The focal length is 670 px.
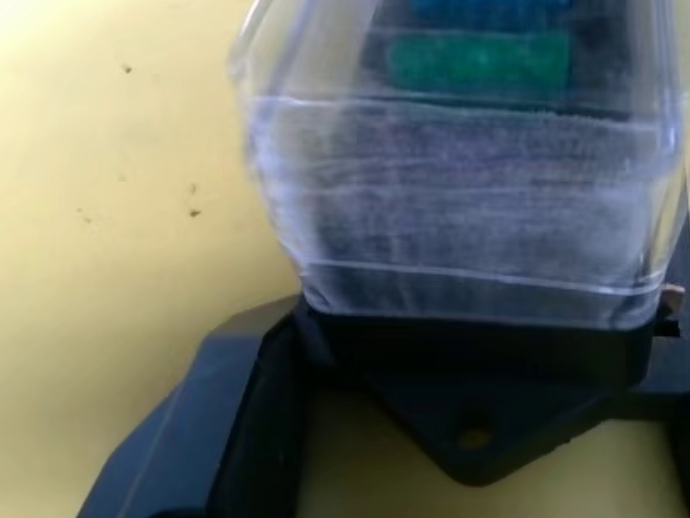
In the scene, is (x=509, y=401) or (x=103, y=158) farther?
(x=103, y=158)

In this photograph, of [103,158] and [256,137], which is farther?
[103,158]

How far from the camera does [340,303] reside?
0.240 feet

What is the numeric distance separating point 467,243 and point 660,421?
36mm

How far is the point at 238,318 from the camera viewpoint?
84mm

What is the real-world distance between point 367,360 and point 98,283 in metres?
0.057

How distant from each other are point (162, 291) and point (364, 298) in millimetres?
51

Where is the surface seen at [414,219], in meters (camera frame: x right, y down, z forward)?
(0.007, -0.004, 0.065)

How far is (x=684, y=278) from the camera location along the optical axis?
7.9 centimetres

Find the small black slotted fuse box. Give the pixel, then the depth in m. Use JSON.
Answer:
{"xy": [487, 370], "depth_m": 0.078}

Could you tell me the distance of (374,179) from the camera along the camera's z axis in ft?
0.208

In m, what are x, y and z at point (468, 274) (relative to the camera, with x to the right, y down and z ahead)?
(0.013, 0.002, 0.068)

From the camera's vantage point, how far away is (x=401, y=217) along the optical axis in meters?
0.065

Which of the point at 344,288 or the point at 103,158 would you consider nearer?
the point at 344,288

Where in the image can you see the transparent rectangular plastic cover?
(480, 95)

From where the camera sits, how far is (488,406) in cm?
7.8

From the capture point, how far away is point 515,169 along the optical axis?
0.060m

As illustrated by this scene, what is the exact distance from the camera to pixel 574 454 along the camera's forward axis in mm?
85

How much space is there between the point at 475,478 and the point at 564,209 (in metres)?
0.036
